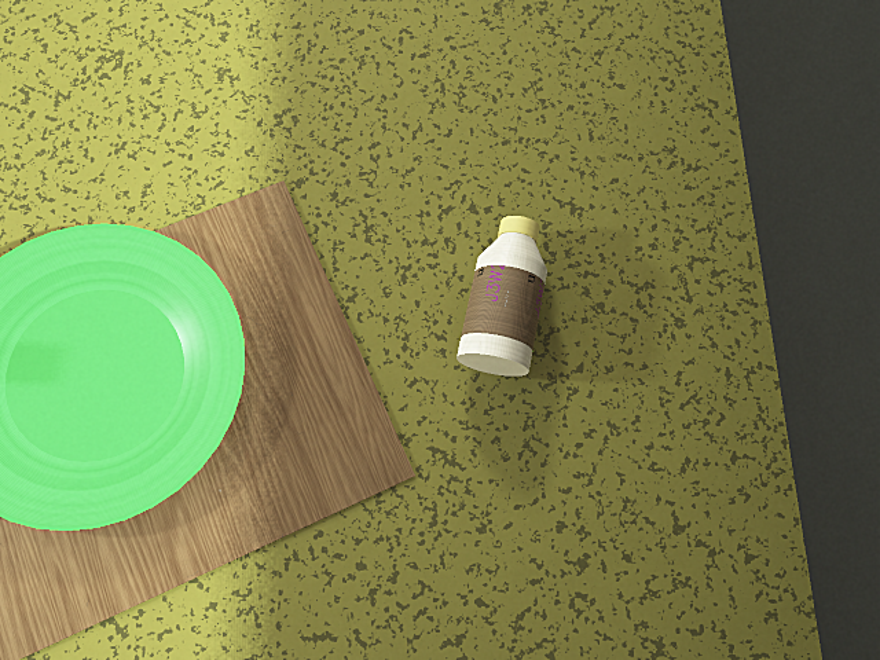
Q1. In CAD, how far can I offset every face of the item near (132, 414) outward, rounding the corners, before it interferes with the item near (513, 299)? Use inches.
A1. Around 6.0 inches

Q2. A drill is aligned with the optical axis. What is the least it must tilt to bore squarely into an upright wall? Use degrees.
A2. Around 74°

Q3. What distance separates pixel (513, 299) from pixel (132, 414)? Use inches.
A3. Around 11.3 inches

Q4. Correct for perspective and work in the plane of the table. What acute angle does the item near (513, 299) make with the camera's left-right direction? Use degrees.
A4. Around 78°

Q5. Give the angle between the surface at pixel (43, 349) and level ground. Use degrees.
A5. Around 0°

